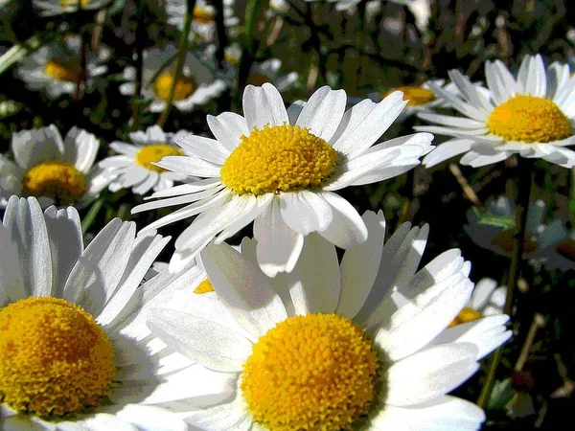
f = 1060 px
[request] Checking: how far is the yellow pollen disc at (x=279, y=161) from my camera right now? Report lengths in inches.
[reply] 6 in, roughly.
[request] Give an estimate of the distance between the point at (x=537, y=118) and the thin stem at (x=514, y=266). Report lengths in inches.
[reply] Best guess: 1 in.
[request] i need the depth for the daisy flower at (x=285, y=172)
Report lengths in inches.
[reply] Looks like 6 in.
[request] From the camera, how far is the white petal at (x=361, y=266)? Report lengths in inches.
[reply] About 6 in.
[request] How far off is the thin stem at (x=514, y=266) from whoever took this picture? Report lengths in inches.
[reply] Somewhere near 7 in.
[request] Estimate depth: the point at (x=264, y=362). Report lengths in inches.
[reply] The camera is 5 in from the point at (x=264, y=362).
